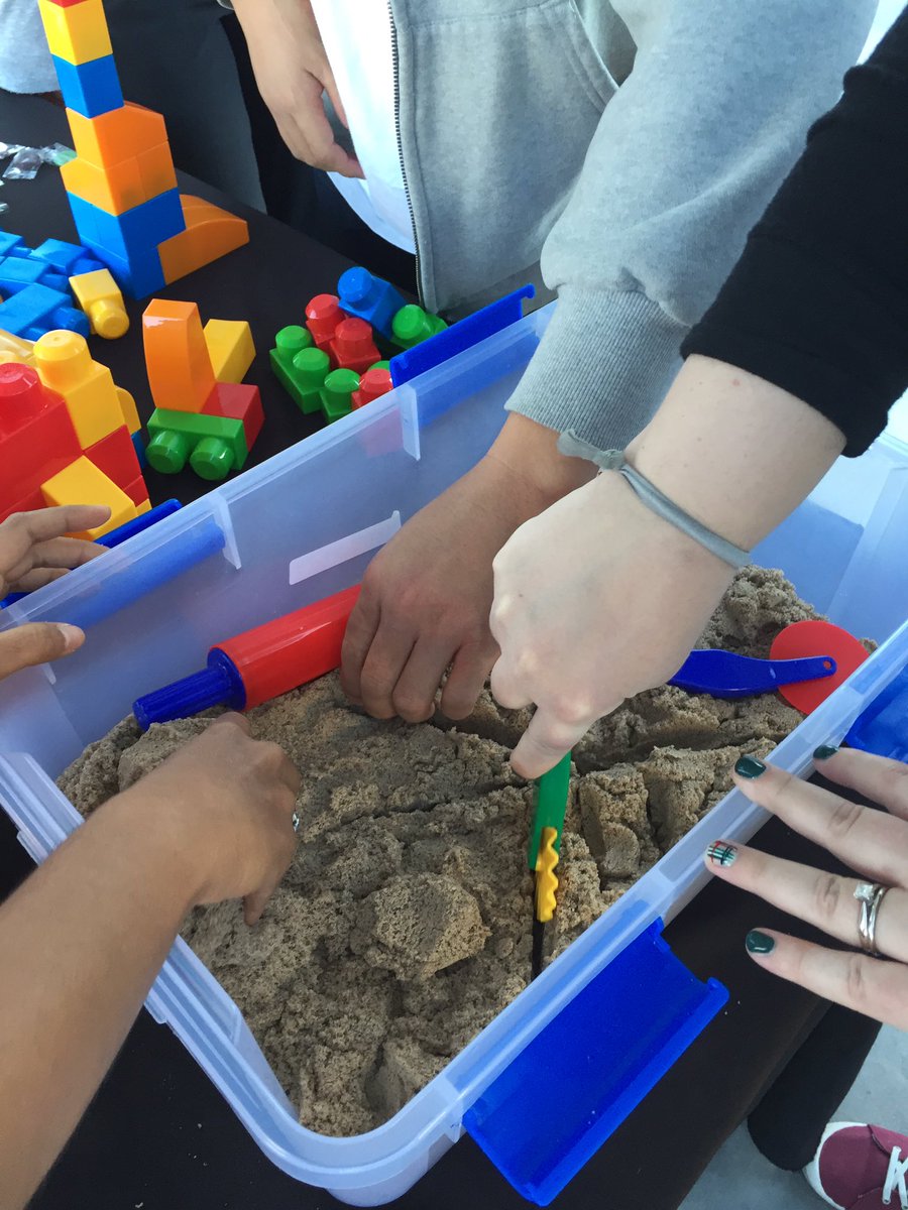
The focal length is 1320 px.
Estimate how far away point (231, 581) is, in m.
0.806
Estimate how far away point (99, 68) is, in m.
0.881
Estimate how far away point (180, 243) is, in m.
0.998
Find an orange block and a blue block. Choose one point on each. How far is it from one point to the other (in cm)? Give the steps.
Orange block: at (121, 179), depth ≈ 93.6 cm
Blue block: at (128, 225), depth ≈ 96.2 cm
Difference across the image ≈ 2.5 cm
Depth difference = 96.2 - 93.6 = 2.6 cm
Straight-line distance = √(difference across the image² + depth difference²) = √(2.5² + 2.6²) = 3.6 cm
